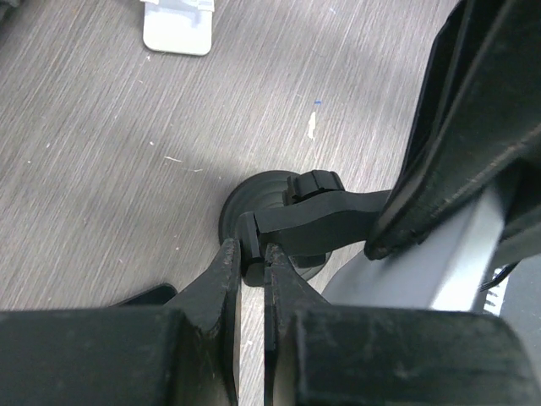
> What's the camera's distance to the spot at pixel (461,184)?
Maybe 8.5 cm.
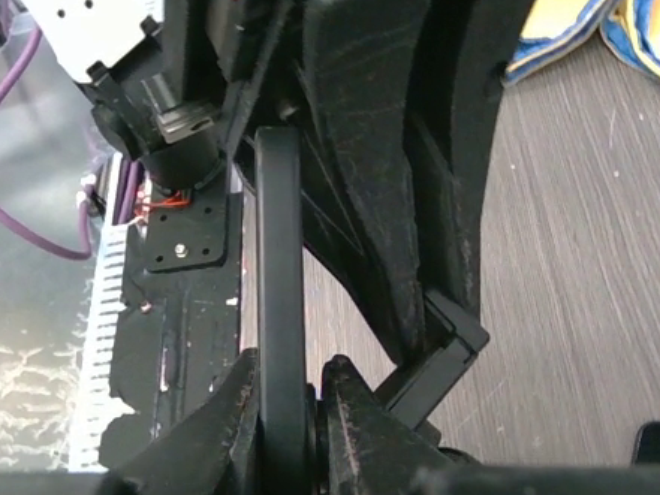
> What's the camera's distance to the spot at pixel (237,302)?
Maybe 49.6 cm.
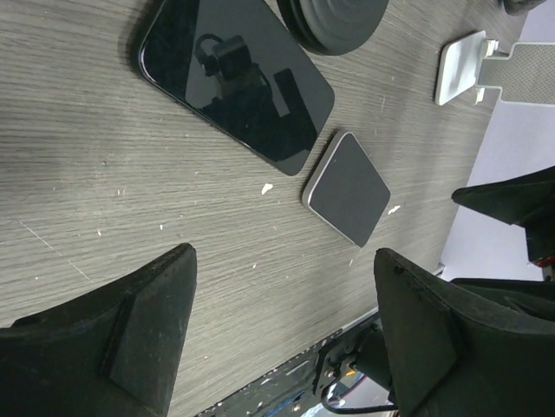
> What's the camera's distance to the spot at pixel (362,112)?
Maybe 32.5 cm.
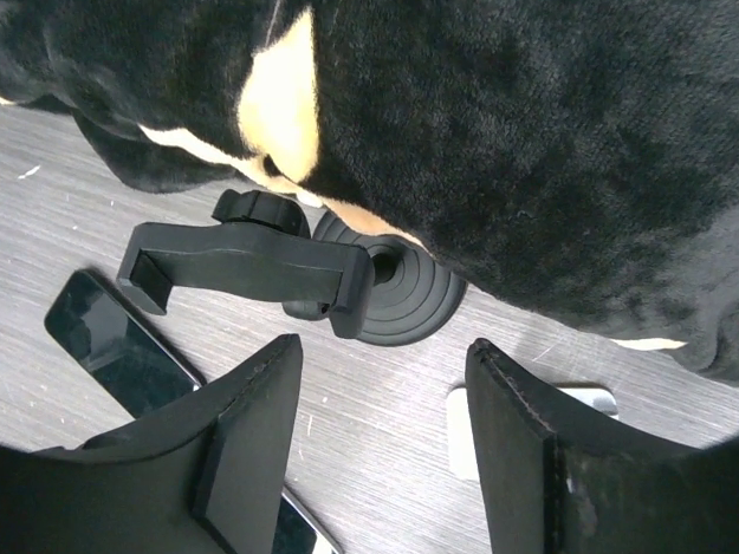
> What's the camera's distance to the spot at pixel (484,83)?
Maybe 15.6 cm.
